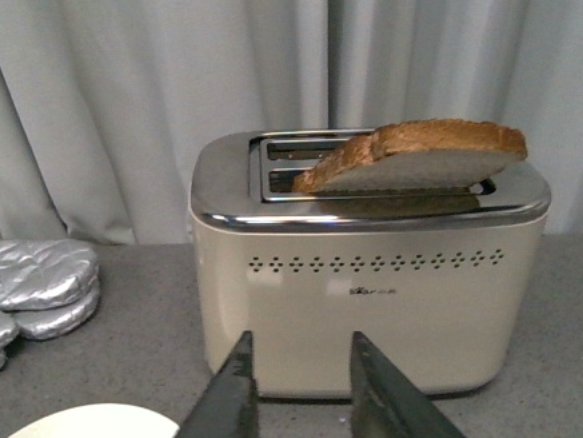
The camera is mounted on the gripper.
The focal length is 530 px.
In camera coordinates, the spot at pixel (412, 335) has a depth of 16 in.
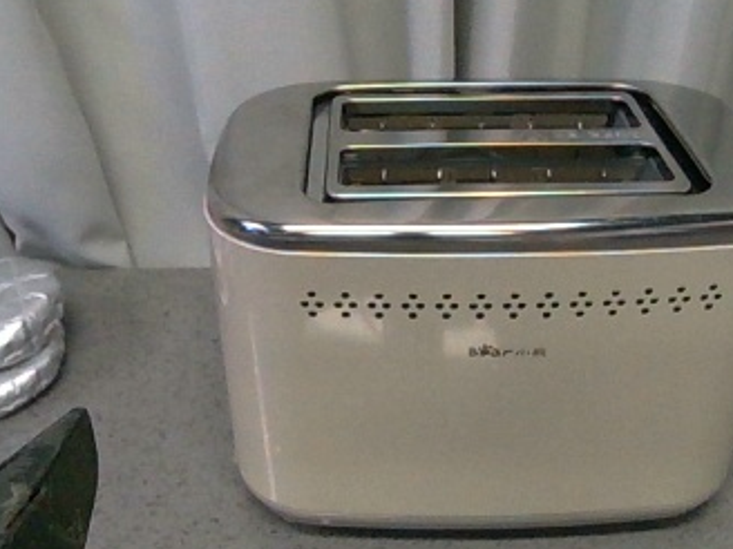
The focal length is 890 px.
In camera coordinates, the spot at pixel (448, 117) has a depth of 18 in.
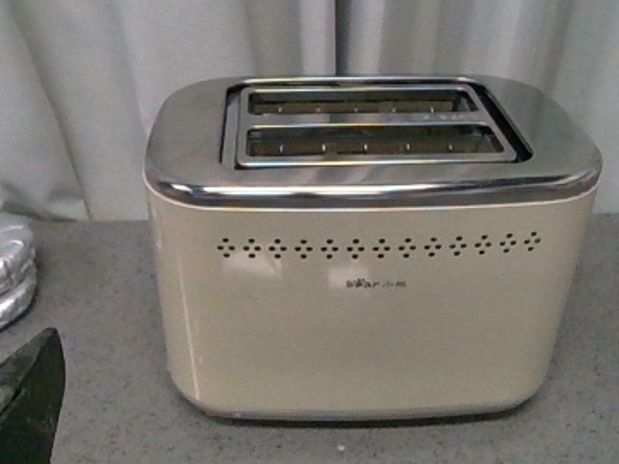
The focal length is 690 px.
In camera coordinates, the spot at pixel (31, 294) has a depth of 21 in.
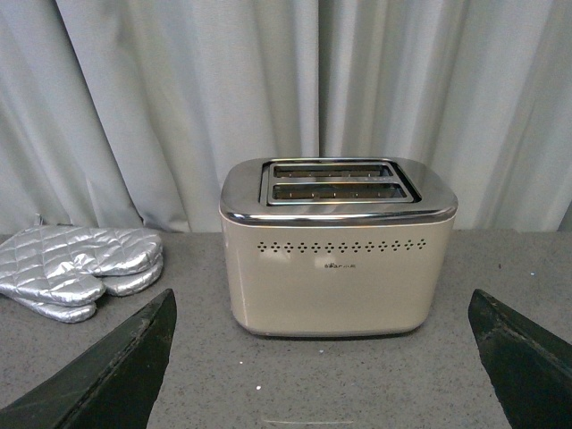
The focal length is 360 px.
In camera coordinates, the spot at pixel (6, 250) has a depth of 21 in.
